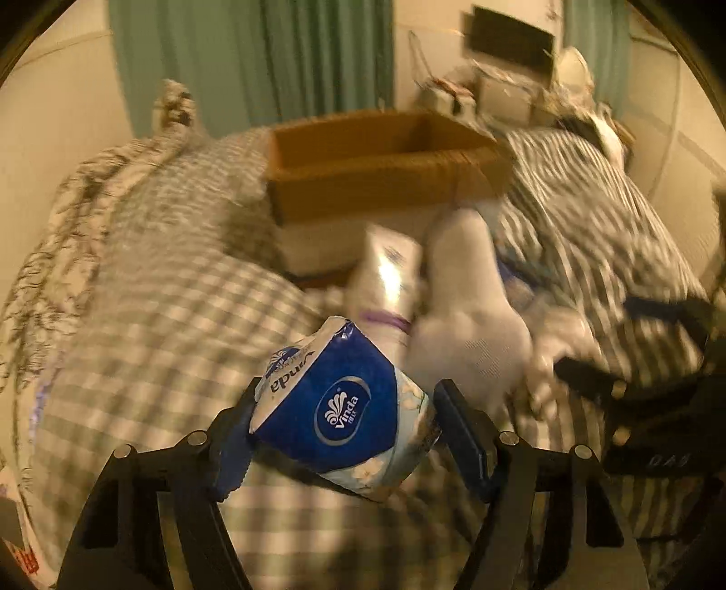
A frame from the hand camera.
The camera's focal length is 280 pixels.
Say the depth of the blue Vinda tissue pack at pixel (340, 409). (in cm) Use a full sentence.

In this image, the depth of the blue Vinda tissue pack at pixel (340, 409) is roughly 8.8cm.

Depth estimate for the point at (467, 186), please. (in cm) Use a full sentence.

The z-distance from the camera to the point at (467, 186) is 20.0cm.

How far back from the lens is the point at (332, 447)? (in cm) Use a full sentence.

The point at (332, 447) has a depth from the camera of 8.6cm.

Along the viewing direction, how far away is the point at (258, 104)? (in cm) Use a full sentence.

The distance between the lens and the point at (258, 104) is 138.0cm.

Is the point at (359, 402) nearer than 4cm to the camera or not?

No.

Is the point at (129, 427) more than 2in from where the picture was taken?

Yes.

